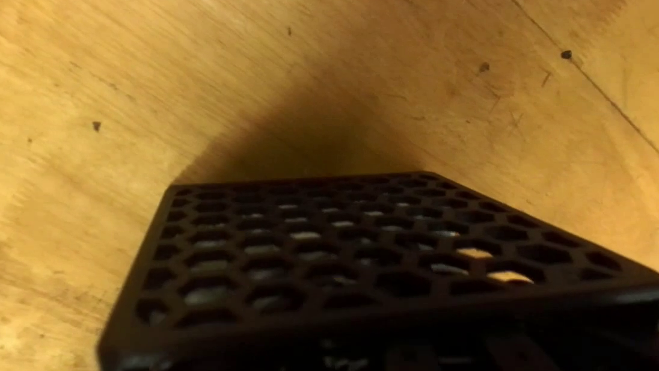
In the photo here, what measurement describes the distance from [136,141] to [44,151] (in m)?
0.039

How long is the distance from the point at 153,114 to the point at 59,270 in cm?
8.7

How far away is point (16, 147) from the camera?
186 mm

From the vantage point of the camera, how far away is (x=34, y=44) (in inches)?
7.01

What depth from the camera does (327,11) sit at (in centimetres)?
20.3

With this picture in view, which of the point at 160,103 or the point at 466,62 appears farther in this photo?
the point at 466,62

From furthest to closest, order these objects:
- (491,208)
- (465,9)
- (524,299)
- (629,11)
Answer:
(629,11)
(465,9)
(491,208)
(524,299)

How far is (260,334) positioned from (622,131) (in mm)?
257

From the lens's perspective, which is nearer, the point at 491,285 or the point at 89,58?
the point at 491,285

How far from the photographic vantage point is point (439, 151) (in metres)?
0.234

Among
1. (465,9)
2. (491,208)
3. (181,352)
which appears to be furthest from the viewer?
(465,9)

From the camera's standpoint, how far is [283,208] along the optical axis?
16.3 cm

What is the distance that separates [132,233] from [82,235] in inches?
0.87

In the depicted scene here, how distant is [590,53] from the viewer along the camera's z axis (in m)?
0.241

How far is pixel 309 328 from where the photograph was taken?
0.286 feet

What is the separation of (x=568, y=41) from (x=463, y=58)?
0.194 feet

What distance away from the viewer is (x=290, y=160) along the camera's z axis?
0.216 meters

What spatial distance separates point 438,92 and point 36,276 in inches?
8.40

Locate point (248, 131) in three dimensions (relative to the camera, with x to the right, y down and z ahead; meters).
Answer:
(-0.039, -0.025, 0.208)

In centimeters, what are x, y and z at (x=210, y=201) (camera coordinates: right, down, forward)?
(-4.7, 0.6, 17.3)

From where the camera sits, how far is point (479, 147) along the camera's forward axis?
0.786 ft

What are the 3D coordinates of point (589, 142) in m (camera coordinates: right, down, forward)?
(0.147, -0.024, 0.256)

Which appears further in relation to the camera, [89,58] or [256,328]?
[89,58]
